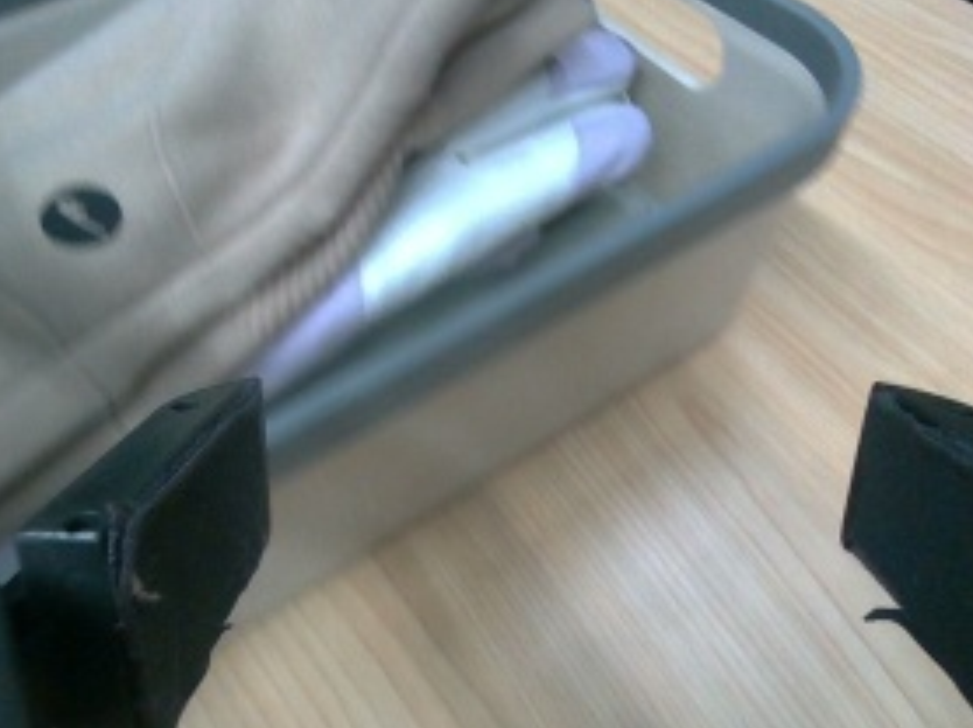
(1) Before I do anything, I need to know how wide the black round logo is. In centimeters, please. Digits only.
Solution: 1.6
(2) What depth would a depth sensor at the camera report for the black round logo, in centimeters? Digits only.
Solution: 16.0
